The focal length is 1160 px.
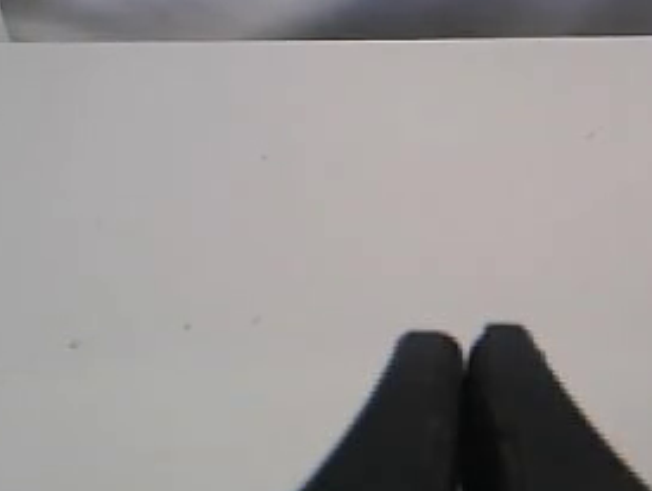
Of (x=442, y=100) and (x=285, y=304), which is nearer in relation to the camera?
(x=285, y=304)

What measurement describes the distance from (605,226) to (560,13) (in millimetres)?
389

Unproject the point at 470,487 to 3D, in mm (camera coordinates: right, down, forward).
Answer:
(13, 21, 104)

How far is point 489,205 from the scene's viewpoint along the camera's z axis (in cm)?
52.8

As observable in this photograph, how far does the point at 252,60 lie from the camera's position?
68.1 centimetres

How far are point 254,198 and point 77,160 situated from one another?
0.103 m

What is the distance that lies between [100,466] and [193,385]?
46 millimetres

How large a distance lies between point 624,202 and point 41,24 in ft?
1.733

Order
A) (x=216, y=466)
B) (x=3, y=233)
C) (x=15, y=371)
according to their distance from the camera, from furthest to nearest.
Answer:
(x=3, y=233) > (x=15, y=371) > (x=216, y=466)

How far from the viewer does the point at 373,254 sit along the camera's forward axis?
501 millimetres

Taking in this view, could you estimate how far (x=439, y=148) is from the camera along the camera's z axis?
1.887 feet

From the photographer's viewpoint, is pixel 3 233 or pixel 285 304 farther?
pixel 3 233

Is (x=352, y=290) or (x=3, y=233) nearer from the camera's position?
(x=352, y=290)

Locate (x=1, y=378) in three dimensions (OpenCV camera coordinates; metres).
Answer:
(-0.118, 0.048, 0.455)

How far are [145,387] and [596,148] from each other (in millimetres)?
252

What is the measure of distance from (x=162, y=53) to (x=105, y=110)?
7.4 cm

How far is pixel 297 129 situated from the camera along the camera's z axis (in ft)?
1.980

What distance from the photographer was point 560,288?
47.0cm

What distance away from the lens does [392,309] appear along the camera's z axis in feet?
1.536

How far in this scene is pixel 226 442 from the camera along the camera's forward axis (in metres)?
0.414

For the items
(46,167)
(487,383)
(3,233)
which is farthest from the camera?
(46,167)

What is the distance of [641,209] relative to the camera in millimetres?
514

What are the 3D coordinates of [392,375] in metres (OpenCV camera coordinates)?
(0.006, 0.012, 0.106)
